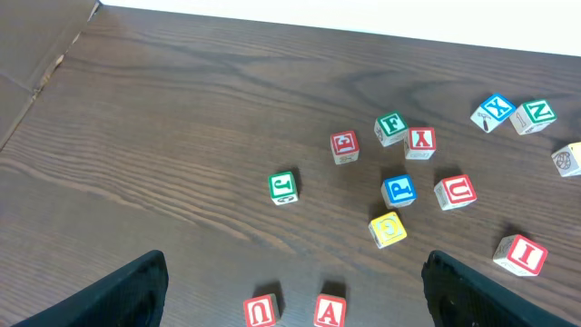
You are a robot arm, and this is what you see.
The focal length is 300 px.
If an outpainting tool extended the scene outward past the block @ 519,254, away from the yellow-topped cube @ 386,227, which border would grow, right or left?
Right.

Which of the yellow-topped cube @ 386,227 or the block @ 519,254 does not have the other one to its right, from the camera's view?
The block.

